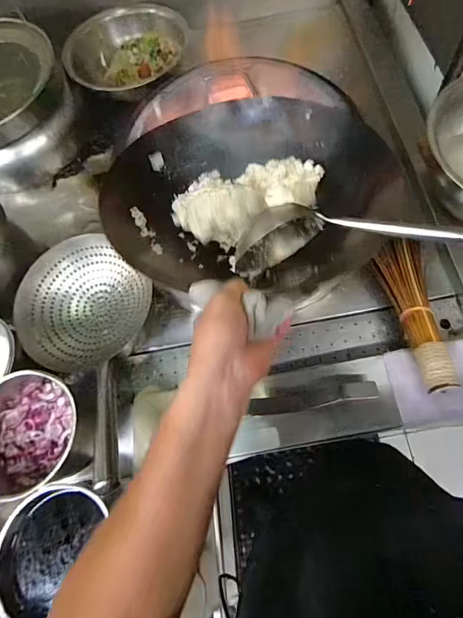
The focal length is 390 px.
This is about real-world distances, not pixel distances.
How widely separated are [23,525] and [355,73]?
3.524ft

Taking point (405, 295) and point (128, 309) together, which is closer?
point (405, 295)

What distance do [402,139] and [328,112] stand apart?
22.5 cm

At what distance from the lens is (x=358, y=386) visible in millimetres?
575

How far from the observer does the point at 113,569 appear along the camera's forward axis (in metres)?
0.32

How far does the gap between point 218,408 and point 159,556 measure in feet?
0.36

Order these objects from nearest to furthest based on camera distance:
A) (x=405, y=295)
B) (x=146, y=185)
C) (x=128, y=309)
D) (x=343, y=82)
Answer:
(x=405, y=295) < (x=146, y=185) < (x=128, y=309) < (x=343, y=82)

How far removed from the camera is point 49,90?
2.650ft

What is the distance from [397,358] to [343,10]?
3.128ft

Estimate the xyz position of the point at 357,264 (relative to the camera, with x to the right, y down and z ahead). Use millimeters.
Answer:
(236, -85, 698)

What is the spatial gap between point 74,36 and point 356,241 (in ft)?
2.61

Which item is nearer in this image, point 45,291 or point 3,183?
point 45,291

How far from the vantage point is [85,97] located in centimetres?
90.4

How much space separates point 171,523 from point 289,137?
61.4 cm

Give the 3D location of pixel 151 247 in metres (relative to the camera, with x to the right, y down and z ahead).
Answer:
(-0.118, -0.097, 0.584)

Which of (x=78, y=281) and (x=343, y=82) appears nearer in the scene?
(x=78, y=281)

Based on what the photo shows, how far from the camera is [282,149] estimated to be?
2.251 feet

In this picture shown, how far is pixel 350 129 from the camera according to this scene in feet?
2.06

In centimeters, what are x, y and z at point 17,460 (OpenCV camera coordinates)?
(-31.7, 21.9, 65.0)

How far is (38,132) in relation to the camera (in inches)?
32.79

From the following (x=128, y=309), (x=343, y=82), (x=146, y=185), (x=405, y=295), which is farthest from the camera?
(x=343, y=82)

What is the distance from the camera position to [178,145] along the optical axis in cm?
68.7

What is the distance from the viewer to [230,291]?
1.238 ft
